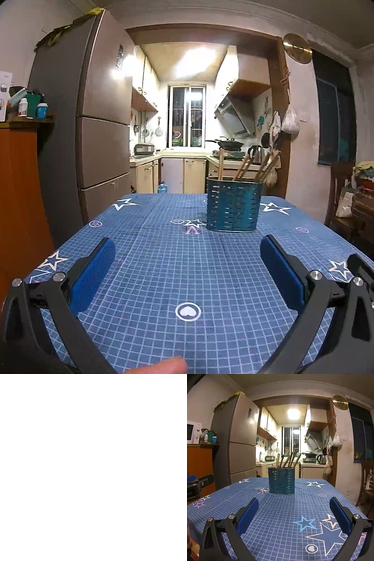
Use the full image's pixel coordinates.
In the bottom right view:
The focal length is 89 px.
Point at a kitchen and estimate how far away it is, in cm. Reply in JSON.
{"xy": [292, 443], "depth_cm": 359.4}
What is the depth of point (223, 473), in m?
0.788
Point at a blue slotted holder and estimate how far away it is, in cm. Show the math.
Position in the image: (281, 480)
Opposite edges: (268, 481), (294, 481)
Size in the image = 294 - 268 = 26 px
Physical size ≈ 14.0 cm
Distance = focal length · physical size / size in the image = 89 · 14.0 / 26 = 47.9 cm
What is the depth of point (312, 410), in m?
1.478
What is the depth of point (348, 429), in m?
1.240
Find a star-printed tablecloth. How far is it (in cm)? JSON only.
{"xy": [279, 518], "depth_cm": 26.2}
